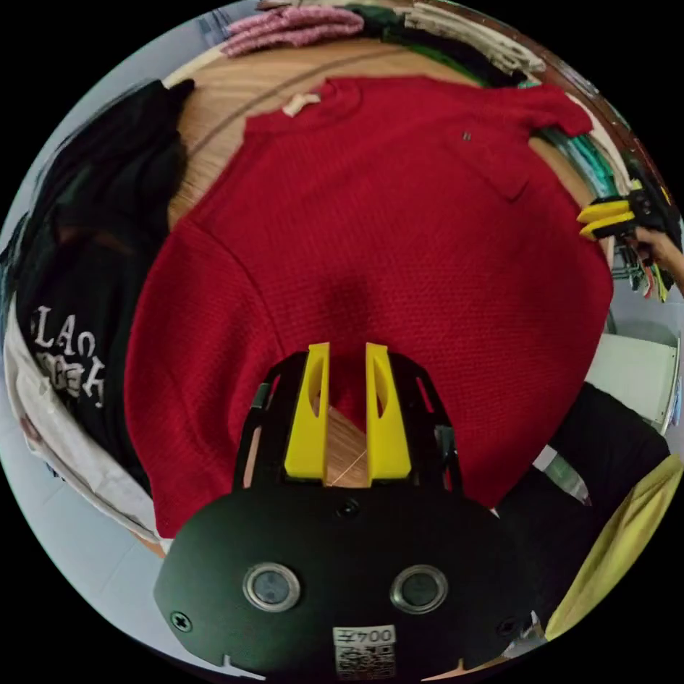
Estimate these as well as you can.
The distance from the camera to point 508,285 is 185 millimeters.
Point 414,196 has a depth from the camera of 180 millimeters.
The distance from the camera to point 282,226 is 184 millimeters.
The distance separating point 450,313 and point 508,285 is roughly 89 millimeters.
Along the camera's viewing axis, point 339,428 is 212 millimeters out.
In camera coordinates, point 482,297 has a depth of 188 millimeters.
